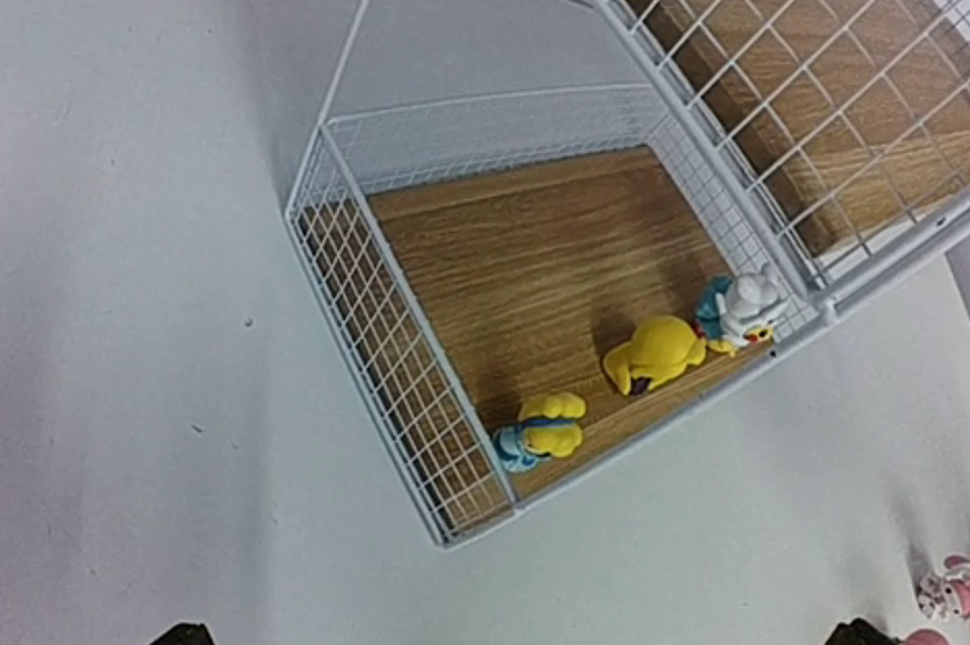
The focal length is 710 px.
The small yellow toy at column 662, row 346 is roughly 3.3 cm across.
Measured from the camera, the small yellow toy at column 662, row 346 is 37.4 cm away.
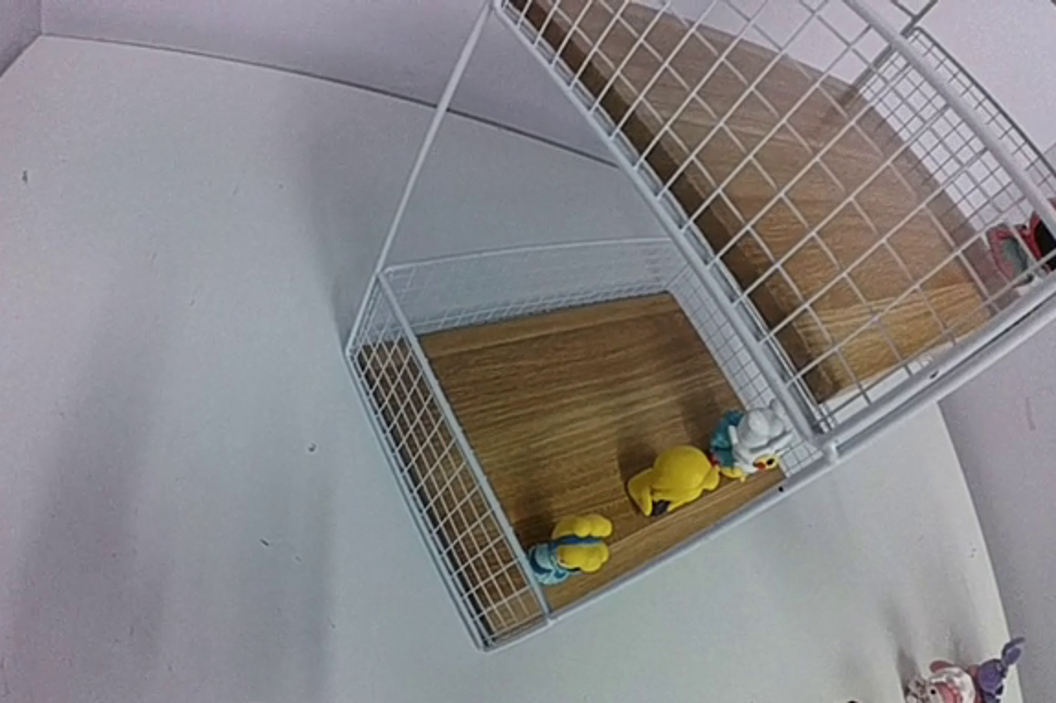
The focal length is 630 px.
Measured from the camera, the small yellow toy at column 684, row 472 is 37.1 cm away.
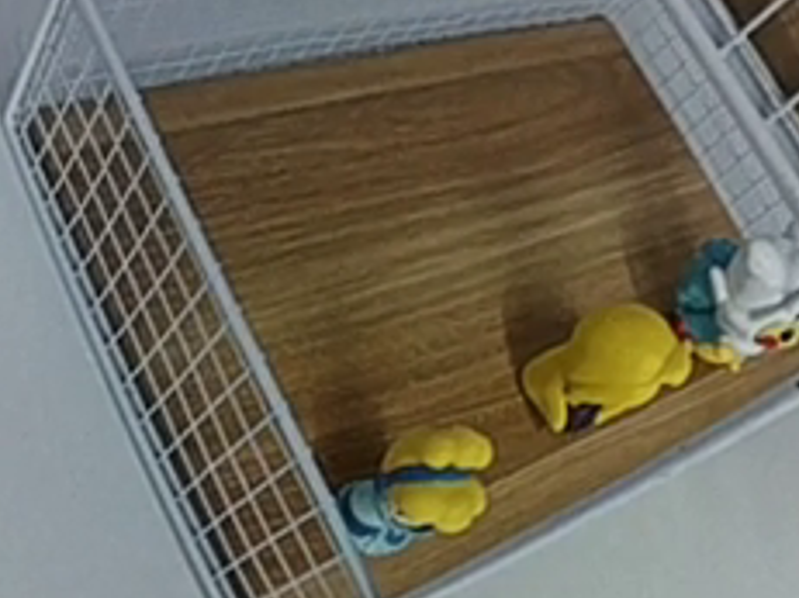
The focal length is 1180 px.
Measured from the camera, the small yellow toy at column 620, row 354 is 38.2 cm away.
